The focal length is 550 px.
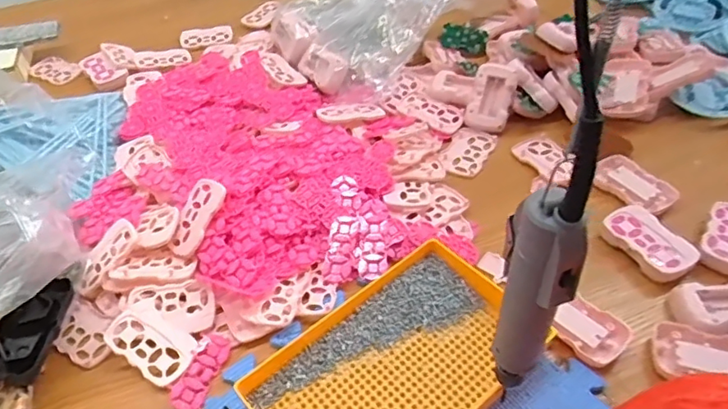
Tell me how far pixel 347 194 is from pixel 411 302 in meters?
0.16

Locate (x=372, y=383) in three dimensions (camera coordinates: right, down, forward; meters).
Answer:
(0.006, 0.160, 0.493)

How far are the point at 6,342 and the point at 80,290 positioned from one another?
0.09 meters

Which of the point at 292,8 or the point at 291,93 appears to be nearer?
the point at 291,93

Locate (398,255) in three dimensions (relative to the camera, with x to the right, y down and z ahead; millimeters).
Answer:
(35, 55, 598)

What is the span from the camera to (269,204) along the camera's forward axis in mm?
617

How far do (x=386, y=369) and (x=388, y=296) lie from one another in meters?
0.07

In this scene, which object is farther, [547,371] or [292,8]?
[292,8]

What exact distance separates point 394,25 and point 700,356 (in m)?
0.55

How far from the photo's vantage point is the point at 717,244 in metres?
0.60

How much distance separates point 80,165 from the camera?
675 mm

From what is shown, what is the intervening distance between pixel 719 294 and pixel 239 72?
639mm

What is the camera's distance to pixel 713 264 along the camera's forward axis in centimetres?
59.2

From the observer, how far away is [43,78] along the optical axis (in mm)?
854

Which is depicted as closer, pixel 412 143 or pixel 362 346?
pixel 362 346

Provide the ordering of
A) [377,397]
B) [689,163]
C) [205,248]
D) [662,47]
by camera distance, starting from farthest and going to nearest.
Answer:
[662,47] → [689,163] → [205,248] → [377,397]

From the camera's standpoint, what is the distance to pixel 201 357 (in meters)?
0.51

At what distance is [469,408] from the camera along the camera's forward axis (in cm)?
47.2

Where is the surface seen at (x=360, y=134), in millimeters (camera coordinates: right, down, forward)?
(-6, -91, 719)

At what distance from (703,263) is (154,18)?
0.93 m

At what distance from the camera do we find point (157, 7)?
1011 mm

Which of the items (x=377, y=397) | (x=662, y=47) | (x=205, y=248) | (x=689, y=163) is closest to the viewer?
(x=377, y=397)

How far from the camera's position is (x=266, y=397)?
47.4 cm
